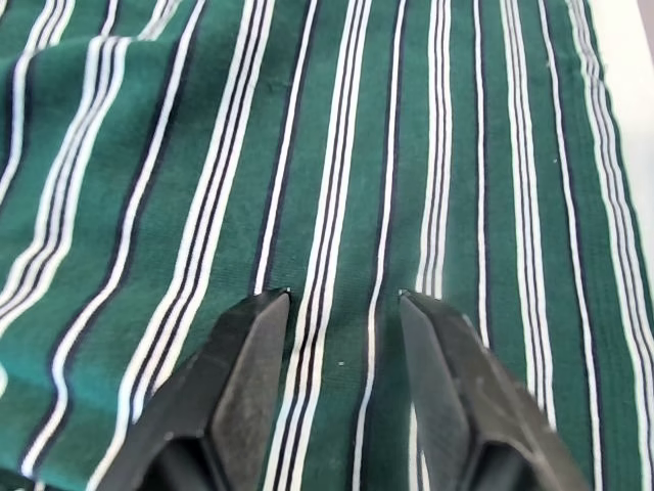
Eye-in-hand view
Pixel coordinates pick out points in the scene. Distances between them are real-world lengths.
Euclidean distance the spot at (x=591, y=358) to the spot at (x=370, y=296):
84 mm
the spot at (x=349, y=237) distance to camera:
111 mm
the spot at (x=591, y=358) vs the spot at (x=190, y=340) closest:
the spot at (x=190, y=340)
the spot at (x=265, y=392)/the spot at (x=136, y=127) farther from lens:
the spot at (x=136, y=127)
